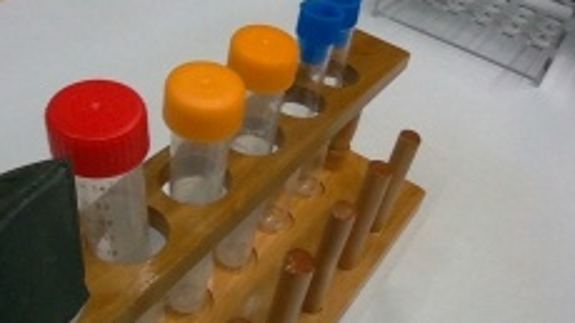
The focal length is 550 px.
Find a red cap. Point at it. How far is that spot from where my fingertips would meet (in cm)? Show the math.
Where the fingertips would meet: pixel (333, 197), depth ≈ 11.4 cm
Red cap: pixel (93, 113), depth ≈ 11.8 cm
Forward = object depth - fingertip depth = 11.8 - 11.4 = 0.4 cm
Right of the fingertips ≈ -5.2 cm
Down from the fingertips ≈ -1.8 cm
Straight-line distance = √(forward² + right² + down²) = √(0.4² + (-5.2)² + (-1.8)²) = 5.5 cm
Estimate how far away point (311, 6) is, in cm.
19.6
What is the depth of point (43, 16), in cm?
39.3
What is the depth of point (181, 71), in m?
0.140
